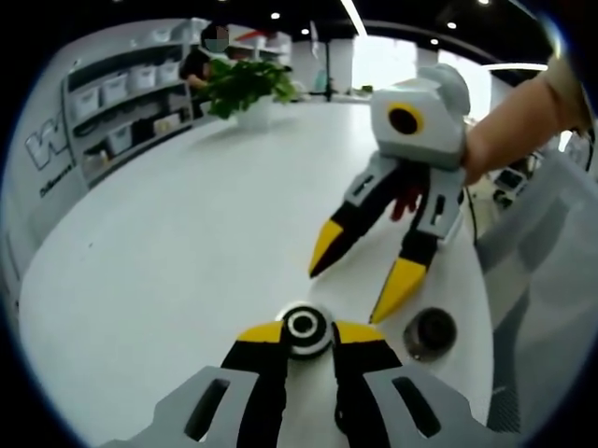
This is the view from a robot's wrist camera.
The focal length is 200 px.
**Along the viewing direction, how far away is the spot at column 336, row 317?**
Somewhere near 14.3 centimetres.

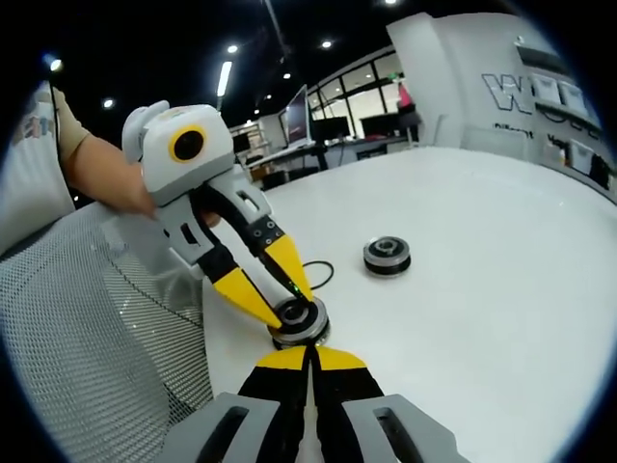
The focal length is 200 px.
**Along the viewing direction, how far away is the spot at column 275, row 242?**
Somewhere near 13.9 centimetres.

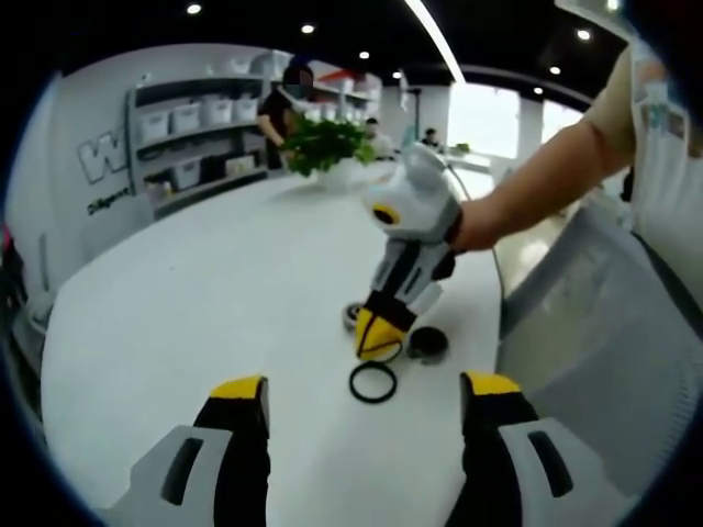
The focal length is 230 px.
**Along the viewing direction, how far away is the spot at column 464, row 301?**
Somewhere near 30.8 centimetres.

